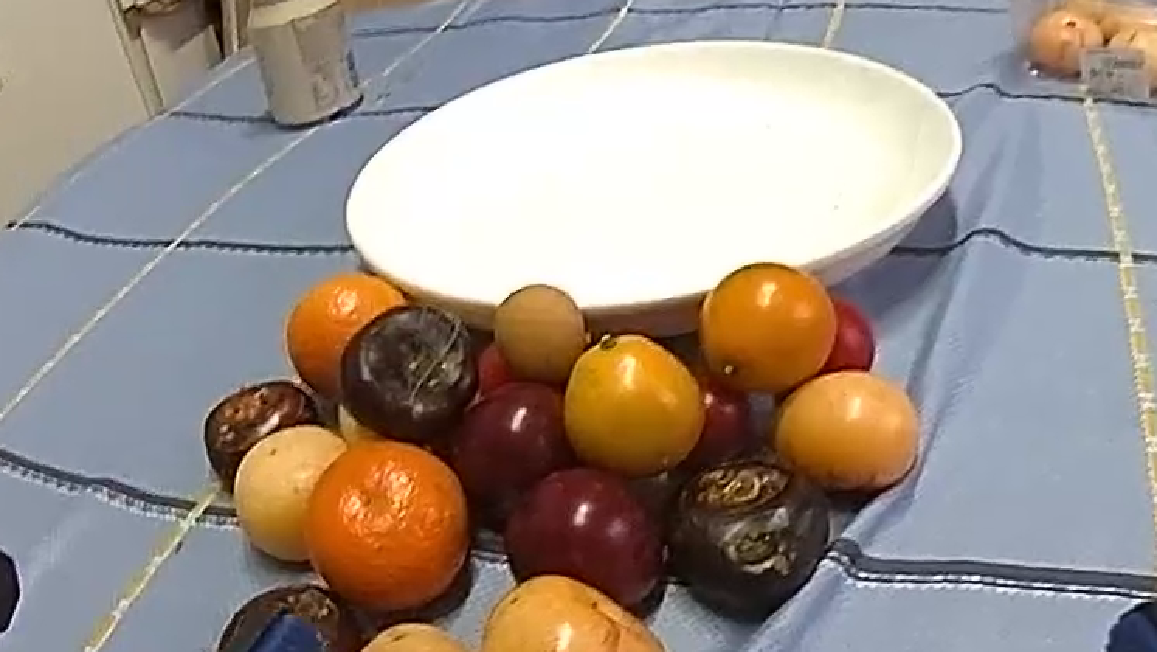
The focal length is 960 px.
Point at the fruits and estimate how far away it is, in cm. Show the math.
Position in the image: (571, 489)
Endpoints: (513, 509), (664, 558)
Span in the image = sqrt((664 - 513)^2 + (558 - 509)^2) = 159 px
Actual span: about 4.0 cm
Distance = focal length * actual span / span in the image = 960 * 4.0 / 159 = 24.2 cm
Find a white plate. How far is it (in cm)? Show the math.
Position in the image: (880, 134)
Endpoints: (345, 225), (960, 156)
Span in the image = sqrt((960 - 345)^2 + (225 - 156)^2) = 619 px
Actual span: about 25.0 cm
Distance = focal length * actual span / span in the image = 960 * 25.0 / 619 = 38.8 cm
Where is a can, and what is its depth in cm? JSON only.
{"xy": [301, 52], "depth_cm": 54.7}
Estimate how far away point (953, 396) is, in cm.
30.0
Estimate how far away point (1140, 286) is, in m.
0.336
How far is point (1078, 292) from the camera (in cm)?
34.0
